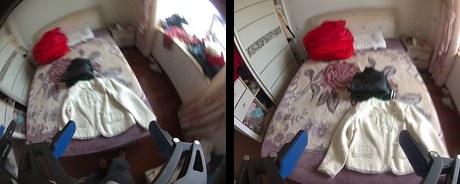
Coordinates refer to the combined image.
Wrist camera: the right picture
Q: how far away is the point at (388, 181) from the camera in this shot
[inches] A rough figure will do.
A: 16 inches.
Q: From the camera's viewpoint, is the point at (428, 95) closer in than the bed seen at (301, 87)? Reply YES or NO.
A: YES.
Q: How far is the point at (395, 65) from where the picture was taken, in inches? A rough figure will do.
A: 42 inches.
Q: Let me know how far beyond the point at (391, 24) the point at (288, 58) sits along the viewing direction. [inches] A rough figure will do.
A: 10 inches.
Q: Tell me: the point at (294, 14) or the point at (420, 112), which is nearer the camera?
A: The point at (420, 112).
Q: How far are the point at (288, 58) and the bed seen at (301, 87) from each other, in inches? A rough figure will do.
A: 37 inches.
